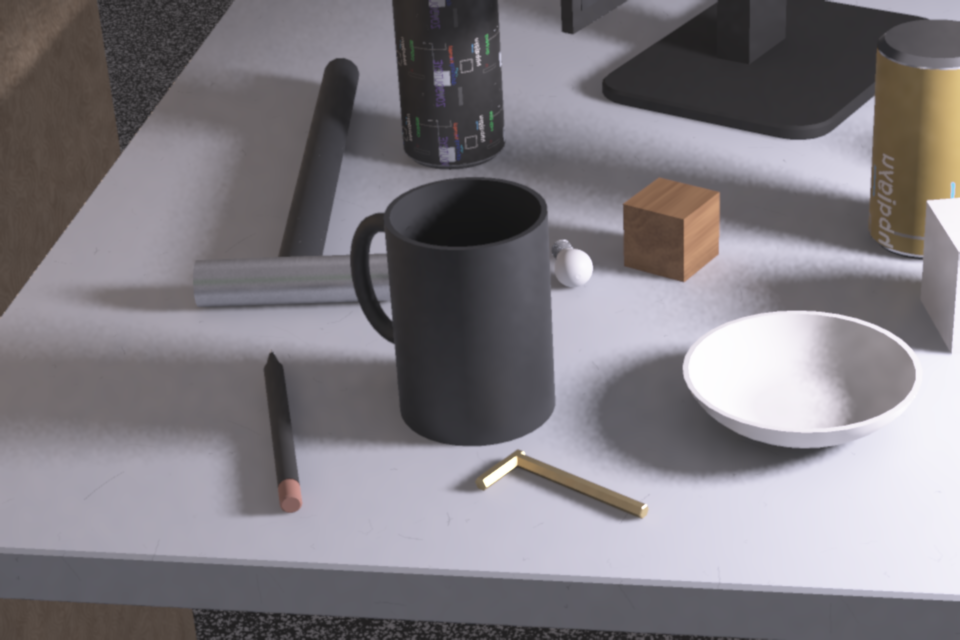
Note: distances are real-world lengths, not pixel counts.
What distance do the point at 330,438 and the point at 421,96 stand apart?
31.8 cm

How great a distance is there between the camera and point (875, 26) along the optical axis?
4.591 feet

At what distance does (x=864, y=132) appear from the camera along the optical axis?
1267 millimetres

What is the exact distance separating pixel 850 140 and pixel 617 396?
0.342 m

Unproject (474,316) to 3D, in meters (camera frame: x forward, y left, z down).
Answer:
(0.932, 0.003, -0.002)

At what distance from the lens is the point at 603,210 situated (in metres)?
1.188

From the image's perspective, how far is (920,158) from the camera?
42.43 inches

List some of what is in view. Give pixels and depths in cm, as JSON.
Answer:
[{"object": "monitor", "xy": [753, 64], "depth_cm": 135.0}, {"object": "block", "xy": [671, 229], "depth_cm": 109.2}]

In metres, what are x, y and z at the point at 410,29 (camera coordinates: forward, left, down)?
(1.208, 0.043, -0.178)

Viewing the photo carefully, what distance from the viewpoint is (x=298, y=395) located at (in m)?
1.019

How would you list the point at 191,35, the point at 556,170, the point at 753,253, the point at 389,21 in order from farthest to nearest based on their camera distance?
the point at 191,35
the point at 389,21
the point at 556,170
the point at 753,253

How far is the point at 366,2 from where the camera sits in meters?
1.527

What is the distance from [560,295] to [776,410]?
171 millimetres

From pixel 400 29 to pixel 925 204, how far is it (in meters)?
0.342

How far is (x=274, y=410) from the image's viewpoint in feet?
3.242

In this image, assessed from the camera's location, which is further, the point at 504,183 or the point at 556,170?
the point at 556,170

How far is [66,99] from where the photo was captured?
1.665 metres

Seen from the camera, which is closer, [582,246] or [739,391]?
[739,391]
